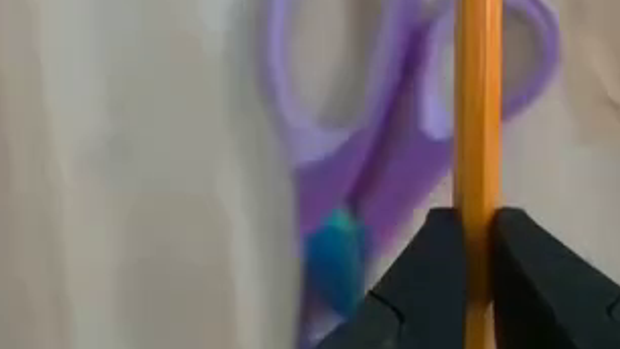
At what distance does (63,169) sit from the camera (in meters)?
0.185

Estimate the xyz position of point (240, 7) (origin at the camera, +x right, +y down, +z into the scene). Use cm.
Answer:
(-1.8, -4.5, 18.0)

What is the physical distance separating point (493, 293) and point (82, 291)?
0.120 meters

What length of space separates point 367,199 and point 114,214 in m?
0.066

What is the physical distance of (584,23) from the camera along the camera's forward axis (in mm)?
160

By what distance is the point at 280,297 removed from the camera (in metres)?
0.169

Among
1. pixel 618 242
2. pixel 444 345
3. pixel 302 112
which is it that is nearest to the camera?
pixel 444 345

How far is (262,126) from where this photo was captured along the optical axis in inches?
6.89

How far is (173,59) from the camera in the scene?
0.598 feet

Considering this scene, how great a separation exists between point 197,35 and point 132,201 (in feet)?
0.152

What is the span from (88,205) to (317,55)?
0.231 feet

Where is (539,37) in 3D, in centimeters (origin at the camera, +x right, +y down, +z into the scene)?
(5.9, -3.5, 16.2)

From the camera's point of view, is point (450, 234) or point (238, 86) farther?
point (238, 86)

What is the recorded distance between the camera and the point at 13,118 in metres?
0.190

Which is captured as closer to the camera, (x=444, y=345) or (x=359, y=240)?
(x=444, y=345)

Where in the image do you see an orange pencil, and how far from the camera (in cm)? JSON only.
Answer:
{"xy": [477, 76], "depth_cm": 9.6}

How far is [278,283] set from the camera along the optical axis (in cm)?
17.0

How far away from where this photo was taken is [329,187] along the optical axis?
16.4 centimetres
